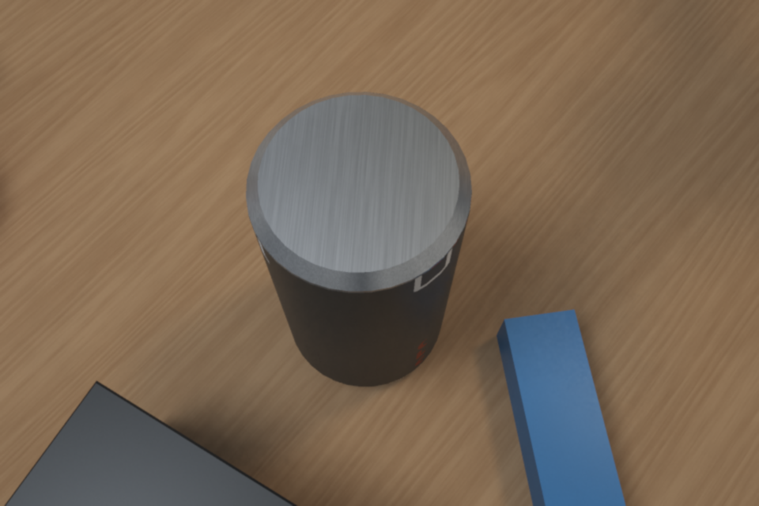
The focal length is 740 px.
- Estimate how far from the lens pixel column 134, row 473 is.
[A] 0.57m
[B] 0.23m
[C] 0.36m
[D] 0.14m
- B
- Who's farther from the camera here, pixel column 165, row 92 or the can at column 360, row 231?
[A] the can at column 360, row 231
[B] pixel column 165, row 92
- B
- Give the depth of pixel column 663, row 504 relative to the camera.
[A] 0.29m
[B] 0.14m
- A
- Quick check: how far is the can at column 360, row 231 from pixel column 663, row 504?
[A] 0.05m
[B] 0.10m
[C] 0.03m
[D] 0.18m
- D
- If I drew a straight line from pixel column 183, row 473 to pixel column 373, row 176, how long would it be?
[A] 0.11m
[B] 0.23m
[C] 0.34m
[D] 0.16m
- A
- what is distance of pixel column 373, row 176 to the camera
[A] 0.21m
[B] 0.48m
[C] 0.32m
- A
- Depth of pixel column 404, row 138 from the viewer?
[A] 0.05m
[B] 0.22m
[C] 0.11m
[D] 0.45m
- B
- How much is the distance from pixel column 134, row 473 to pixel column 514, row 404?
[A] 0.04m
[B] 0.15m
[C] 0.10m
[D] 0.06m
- B
